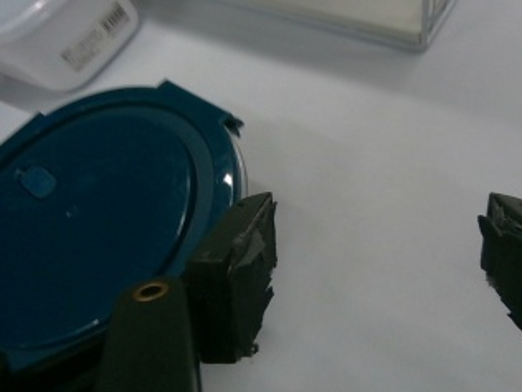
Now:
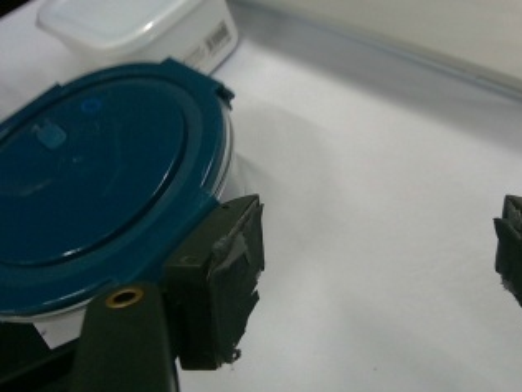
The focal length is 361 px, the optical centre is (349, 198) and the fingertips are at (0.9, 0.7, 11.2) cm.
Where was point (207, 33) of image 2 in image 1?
[101, 14]
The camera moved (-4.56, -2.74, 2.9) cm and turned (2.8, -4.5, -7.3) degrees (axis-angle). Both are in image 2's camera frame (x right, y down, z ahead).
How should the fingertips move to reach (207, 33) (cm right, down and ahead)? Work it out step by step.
Match in image 1: (101, 14)
Lens distortion: small
With the camera's turn undone = (101, 14) rotated by (-2.8, 4.5, 7.3) degrees = (168, 17)
Parallax in x = 168 - 207 = -39 px
Pixels from centre = 168 - 349 = -181 px
Depth = (focal length × move right - pixels from centre × move ahead) / parallax = (361 × (-4.56) - (-181) × 2.9) / (-39) = (-1646.16 - (-524.9)) / (-39) = -1121.26 / (-39) = 28.8 cm
Right of the camera = (x - centre x) × depth / focal length = (207 - 349) × 28.8 / 361 = -11.3 cm
Down from the camera = (y - centre y) × depth / focal length = (33 - 198) × 28.8 / 361 = -13.2 cm
From the fingertips = (right, down, depth) - fingertips = (-11.3, -13.2, 28.8) - (0.9, 0.7, 11.2) = (-12.2, -13.9, 17.6) cm
Between the fingers? no
